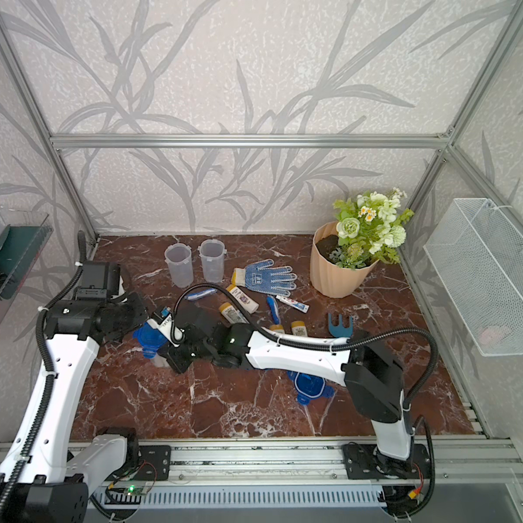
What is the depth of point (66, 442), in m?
0.42
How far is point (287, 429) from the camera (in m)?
0.80
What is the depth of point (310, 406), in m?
0.84
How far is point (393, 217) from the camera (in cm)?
85.7
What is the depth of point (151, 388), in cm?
86.8
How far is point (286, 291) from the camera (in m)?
1.06
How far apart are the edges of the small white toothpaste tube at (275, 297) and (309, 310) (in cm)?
11.4
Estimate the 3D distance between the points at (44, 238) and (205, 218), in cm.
58.4
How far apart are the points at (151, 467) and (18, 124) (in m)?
0.93
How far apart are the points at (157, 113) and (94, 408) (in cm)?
82.4
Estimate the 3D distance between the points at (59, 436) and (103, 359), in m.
0.54
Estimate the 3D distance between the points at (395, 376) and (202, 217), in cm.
87.8
